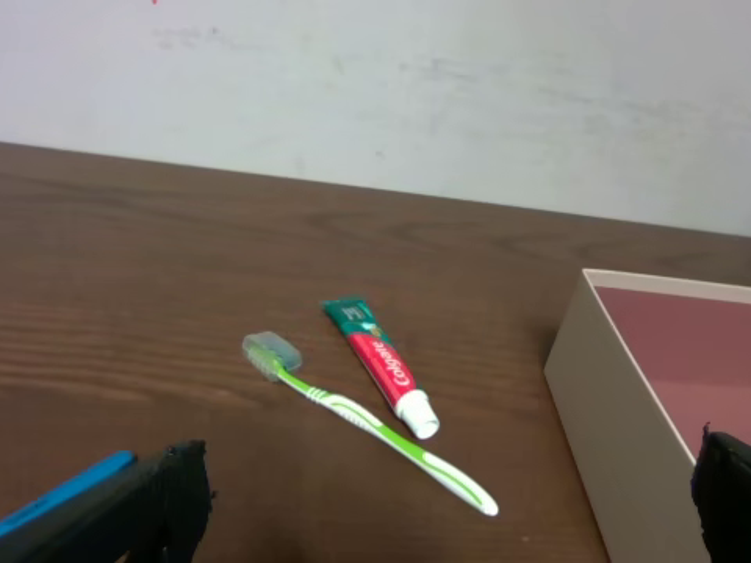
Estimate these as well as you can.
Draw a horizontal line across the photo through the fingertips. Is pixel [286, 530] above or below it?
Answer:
below
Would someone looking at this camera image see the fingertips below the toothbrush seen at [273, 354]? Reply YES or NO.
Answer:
YES
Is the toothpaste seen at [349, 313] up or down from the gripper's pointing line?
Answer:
down
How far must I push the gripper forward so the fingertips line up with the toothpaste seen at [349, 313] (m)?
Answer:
0.257 metres
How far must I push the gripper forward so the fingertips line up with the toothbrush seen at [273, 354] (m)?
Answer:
0.201 metres
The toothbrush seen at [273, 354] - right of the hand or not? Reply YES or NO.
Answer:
NO
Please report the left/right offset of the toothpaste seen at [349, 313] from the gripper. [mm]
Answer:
left 68 millimetres
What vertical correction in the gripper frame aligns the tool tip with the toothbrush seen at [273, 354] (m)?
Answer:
down 0.112 metres
